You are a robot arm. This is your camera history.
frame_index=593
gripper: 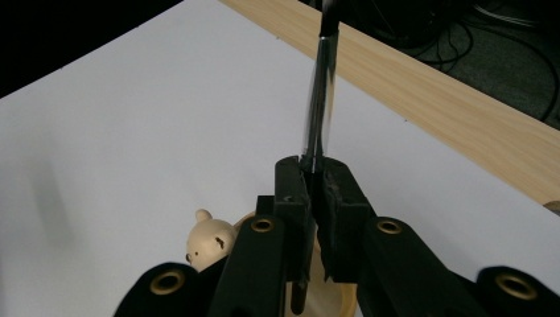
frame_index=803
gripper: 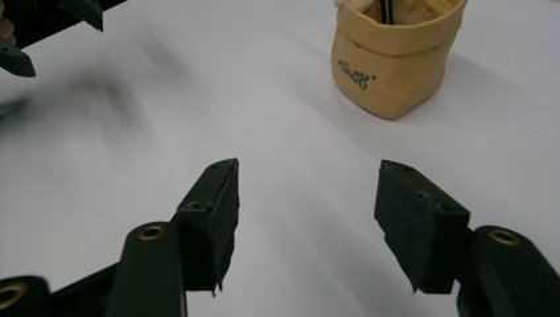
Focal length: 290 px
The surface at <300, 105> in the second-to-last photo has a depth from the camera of 30 centimetres.
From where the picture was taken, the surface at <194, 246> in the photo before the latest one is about 13 centimetres away.
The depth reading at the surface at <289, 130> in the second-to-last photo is 28 centimetres.
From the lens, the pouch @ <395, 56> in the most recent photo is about 17 centimetres away.
